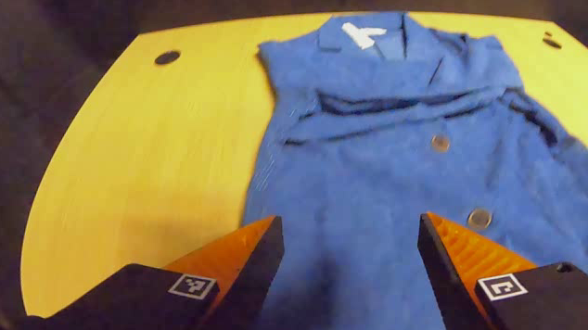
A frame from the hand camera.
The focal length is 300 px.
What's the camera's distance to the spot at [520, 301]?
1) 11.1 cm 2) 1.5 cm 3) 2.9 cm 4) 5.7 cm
4
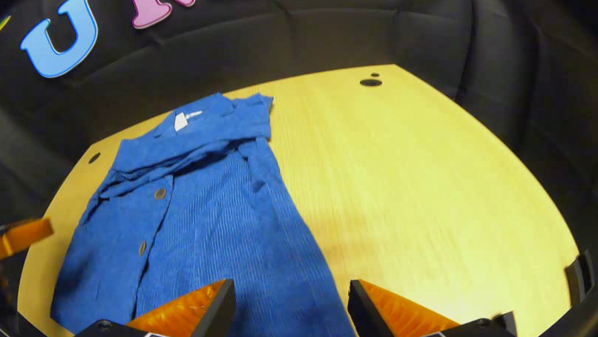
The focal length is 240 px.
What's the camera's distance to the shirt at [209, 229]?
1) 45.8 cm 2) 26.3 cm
2
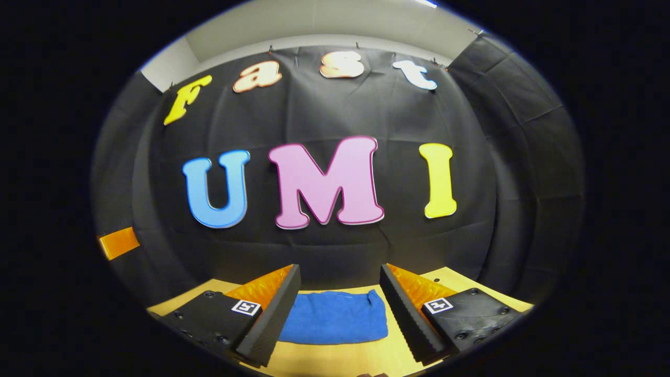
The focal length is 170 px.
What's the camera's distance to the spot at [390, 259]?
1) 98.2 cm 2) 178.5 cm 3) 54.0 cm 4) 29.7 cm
3
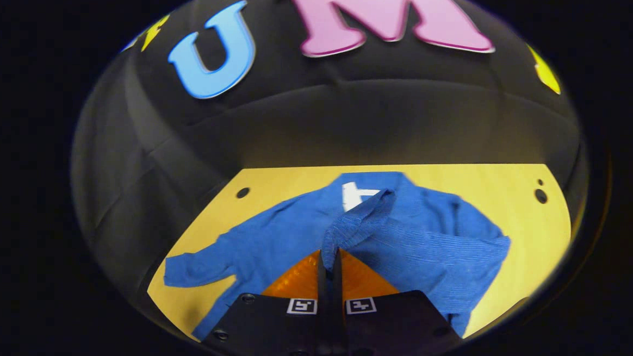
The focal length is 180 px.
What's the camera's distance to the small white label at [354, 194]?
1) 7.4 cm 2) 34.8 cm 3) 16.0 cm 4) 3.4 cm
2
